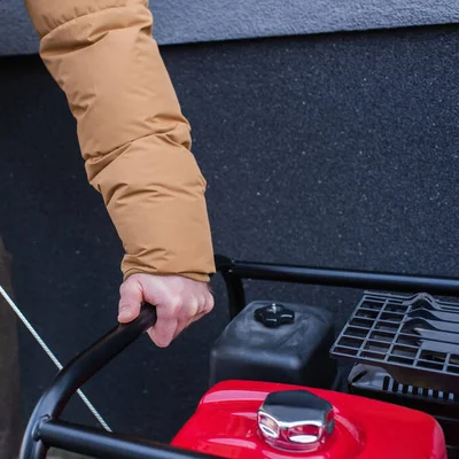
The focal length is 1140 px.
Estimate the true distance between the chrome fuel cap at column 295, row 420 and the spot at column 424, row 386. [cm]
~15.1 cm.
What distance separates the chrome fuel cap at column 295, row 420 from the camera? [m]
~0.969 m.
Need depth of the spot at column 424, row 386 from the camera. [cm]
~104.3 cm.
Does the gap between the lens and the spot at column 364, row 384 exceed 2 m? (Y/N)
N.
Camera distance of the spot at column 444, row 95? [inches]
~55.7 in.
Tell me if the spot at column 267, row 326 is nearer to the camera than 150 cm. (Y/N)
Y.
